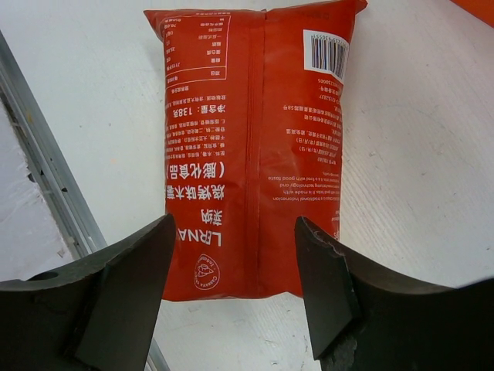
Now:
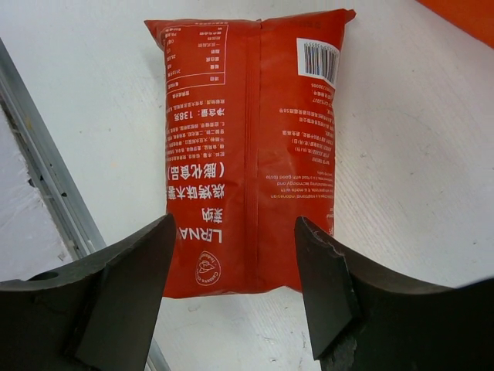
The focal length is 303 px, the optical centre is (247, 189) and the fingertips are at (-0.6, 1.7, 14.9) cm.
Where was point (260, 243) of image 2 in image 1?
[261, 247]
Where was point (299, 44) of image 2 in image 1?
[305, 36]
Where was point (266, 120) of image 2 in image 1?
[269, 118]
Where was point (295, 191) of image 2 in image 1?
[298, 193]
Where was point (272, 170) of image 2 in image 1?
[274, 171]
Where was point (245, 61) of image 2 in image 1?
[248, 54]
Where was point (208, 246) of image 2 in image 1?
[207, 248]
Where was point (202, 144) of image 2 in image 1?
[202, 143]
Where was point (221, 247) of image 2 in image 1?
[220, 251]
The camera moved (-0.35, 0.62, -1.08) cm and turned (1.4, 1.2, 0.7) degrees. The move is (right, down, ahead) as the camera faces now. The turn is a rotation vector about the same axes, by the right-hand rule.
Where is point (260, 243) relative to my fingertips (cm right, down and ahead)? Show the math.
Match in image 1: (261, 247)
Lens distortion: small
Corrected for the turn = (261, 247) rotated by (-1.4, -1.2, -0.7) degrees = (255, 255)
Disparity in y = 255 − 243 = 12 px
Pixels from centre = 255 − 189 = 66 px
Depth = (focal length × move down − pixels from centre × move ahead) / disparity = (303 × 0.62 − 66 × (-1.08)) / 12 = (187.86 − (-71.28)) / 12 = 259.14 / 12 = 21.6 cm
Right of the camera = (x − centre x) × depth / focal length = (260 − 247) × 21.6 / 303 = 0.9 cm
Down from the camera = (y − centre y) × depth / focal length = (243 − 189) × 21.6 / 303 = 3.8 cm
Offset = (right, down, depth) − fingertips = (0.9, 3.8, 21.6) − (-0.6, 1.7, 14.9) = (1.5, 2.1, 6.7) cm
Between the fingers? no
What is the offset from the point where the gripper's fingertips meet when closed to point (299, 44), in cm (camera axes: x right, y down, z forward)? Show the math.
Match in image 1: (305, 36)
Lens distortion: small
Corrected for the turn = (305, 36) rotated by (-1.4, -1.2, -0.7) degrees = (296, 45)
Disparity in x = 296 − 299 = -3 px, too small to triangulate
Estimated depth ≈ 23.2 cm
Right of the camera = (x − centre x) × depth / focal length = (299 − 247) × 23.2 / 303 = 4.0 cm
Down from the camera = (y − centre y) × depth / focal length = (44 − 189) × 23.2 / 303 = -11.1 cm
Offset = (right, down, depth) − fingertips = (4.0, -11.1, 23.2) − (-0.6, 1.7, 14.9) = (4.6, -12.8, 8.3) cm
Between the fingers? no
